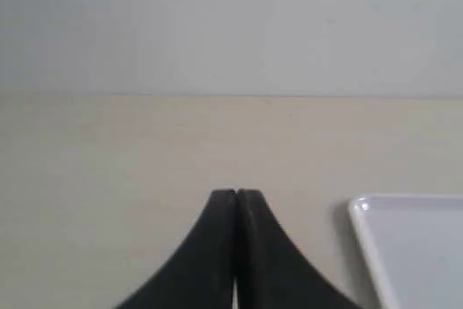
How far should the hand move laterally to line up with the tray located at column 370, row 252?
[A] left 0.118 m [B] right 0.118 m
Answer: [B] right 0.118 m
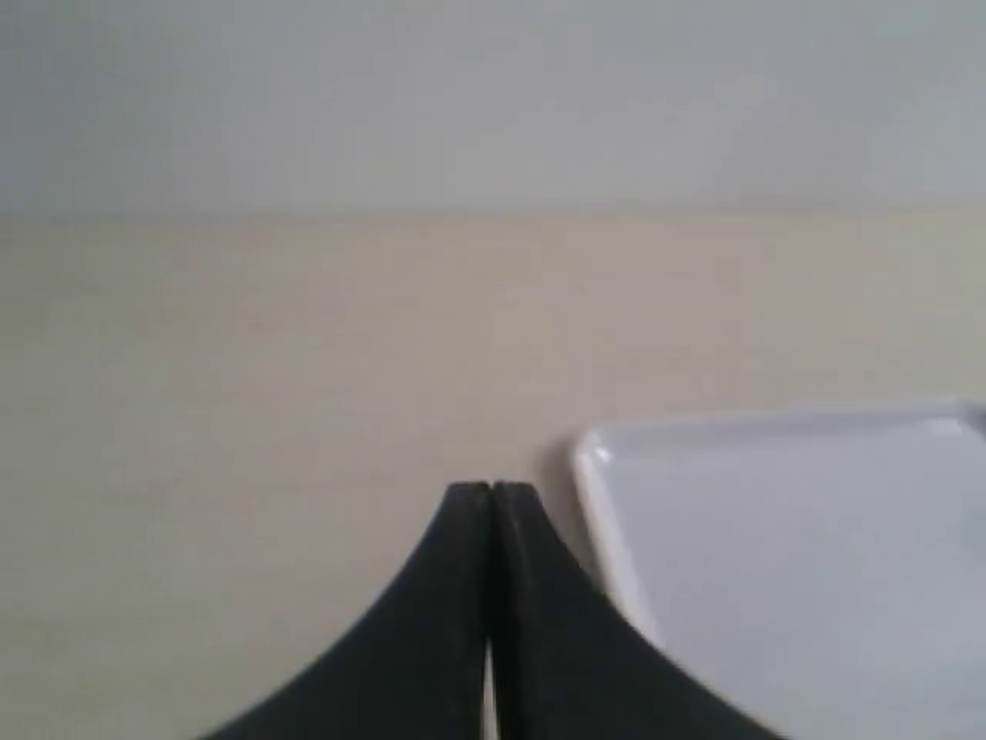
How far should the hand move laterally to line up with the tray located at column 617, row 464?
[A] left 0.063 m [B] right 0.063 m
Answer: [B] right 0.063 m
